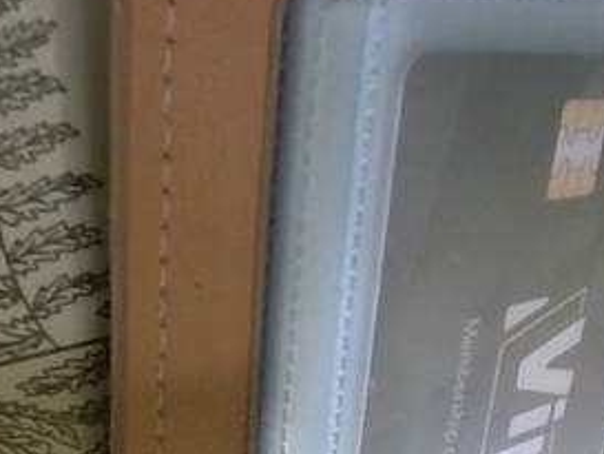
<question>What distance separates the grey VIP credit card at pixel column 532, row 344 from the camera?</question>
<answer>About 10.2cm from the camera.</answer>
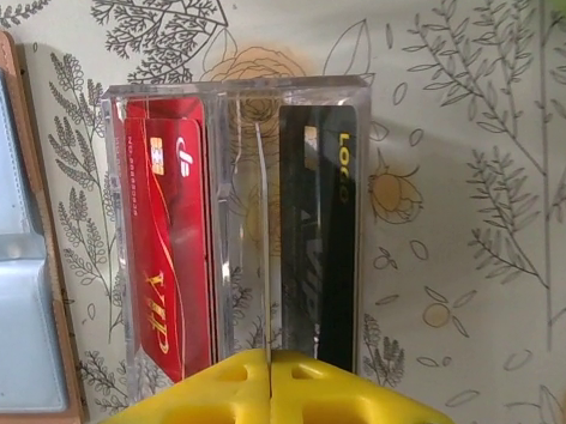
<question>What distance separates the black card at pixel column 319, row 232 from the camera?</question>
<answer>About 10.8cm from the camera.</answer>
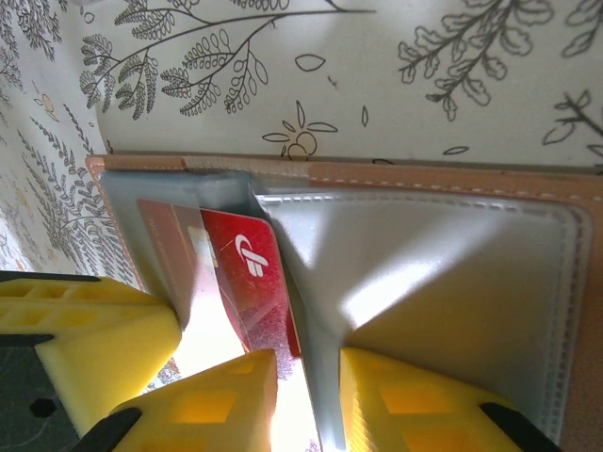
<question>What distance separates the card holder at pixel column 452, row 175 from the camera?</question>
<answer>About 5.8cm from the camera.</answer>
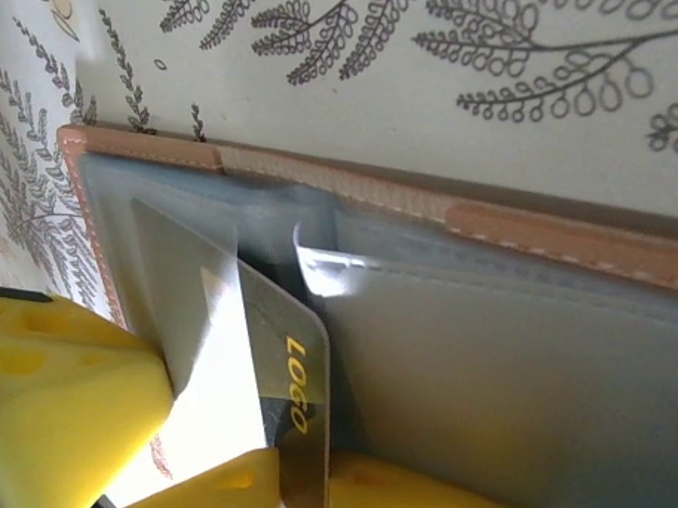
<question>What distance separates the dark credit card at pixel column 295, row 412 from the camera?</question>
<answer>About 8.7cm from the camera.</answer>
